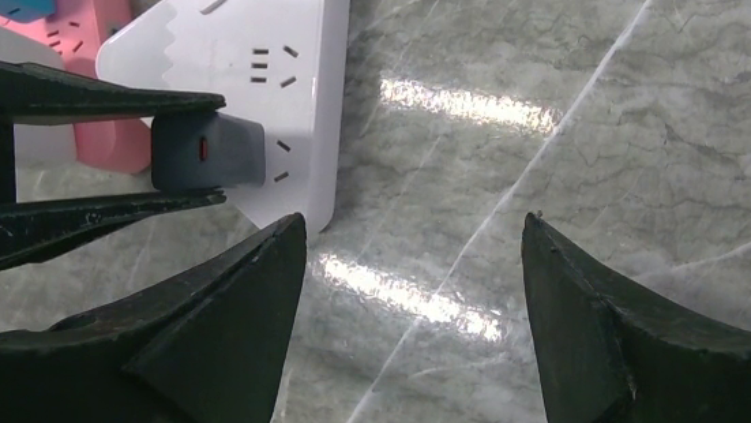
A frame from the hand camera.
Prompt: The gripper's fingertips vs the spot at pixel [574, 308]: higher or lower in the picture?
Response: higher

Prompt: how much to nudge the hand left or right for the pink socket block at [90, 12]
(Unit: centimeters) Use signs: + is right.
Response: -18.2

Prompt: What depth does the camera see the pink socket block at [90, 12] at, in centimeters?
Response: 29.1

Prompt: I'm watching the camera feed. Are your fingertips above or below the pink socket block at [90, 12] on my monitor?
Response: below

